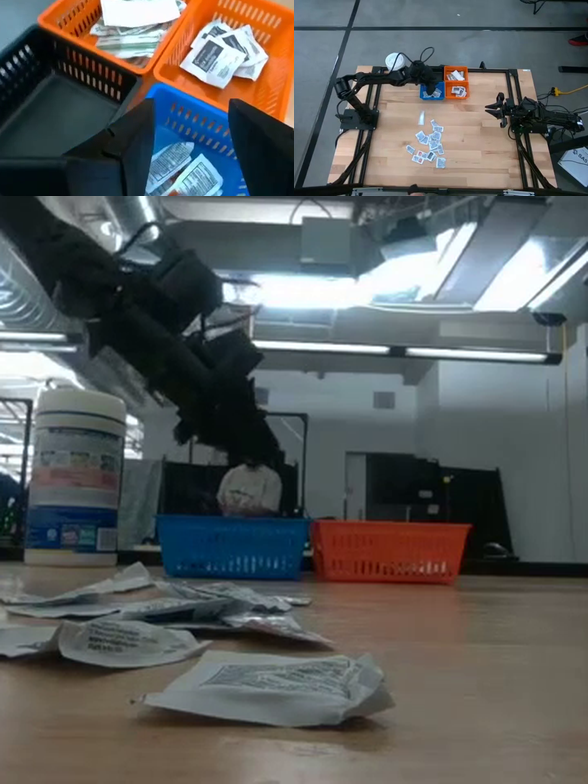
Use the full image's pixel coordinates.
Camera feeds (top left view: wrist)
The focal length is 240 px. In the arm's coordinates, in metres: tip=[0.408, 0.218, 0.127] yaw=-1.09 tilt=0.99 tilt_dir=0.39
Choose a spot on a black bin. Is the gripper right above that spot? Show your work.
Black bin: pixel (18, 117)
Going straight down, the gripper lands at: (166, 171)
Gap right in the image ≈ -0.134 m
Gap up in the image ≈ 0.044 m
Image right, in the arm's axes = (cos(yaw), sin(yaw)) = (cos(-1.09), sin(-1.09)) = (0.462, -0.887)
Image up, in the arm's axes = (-sin(yaw), cos(yaw)) = (0.887, 0.462)
Move = gap right · image right + gap up · image up = -0.134 · (0.462, -0.887) + 0.044 · (0.887, 0.462) = (-0.023, 0.139) m
New position = tip + move = (0.408, 0.218) + (-0.023, 0.139) = (0.385, 0.357) m
Length of the move = √((-0.023)² + 0.139²) = 0.141 m
Lined up (within 0.02 m)? 0.141 ≥ 0.02, so no
